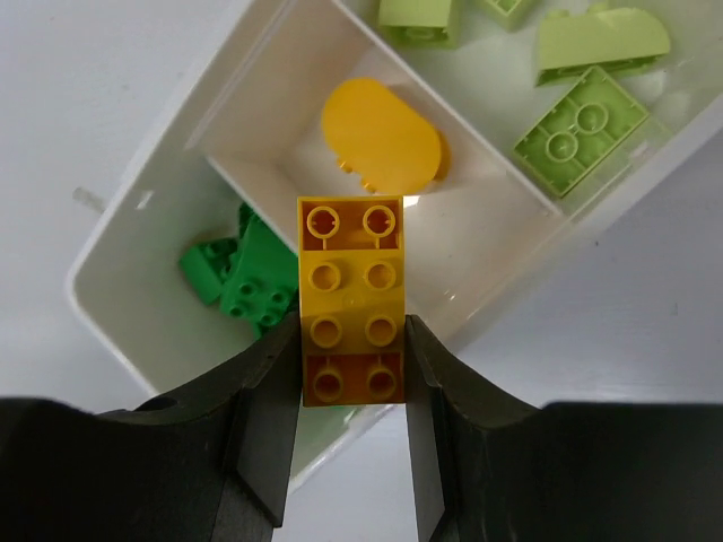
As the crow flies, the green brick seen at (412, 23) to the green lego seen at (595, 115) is 0.088 m.
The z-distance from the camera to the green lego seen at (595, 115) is 0.187 m.
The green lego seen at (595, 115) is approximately 0.031 m in width.
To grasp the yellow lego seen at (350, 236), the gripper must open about 0.031 m.
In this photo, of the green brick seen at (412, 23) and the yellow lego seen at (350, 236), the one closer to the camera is the yellow lego.
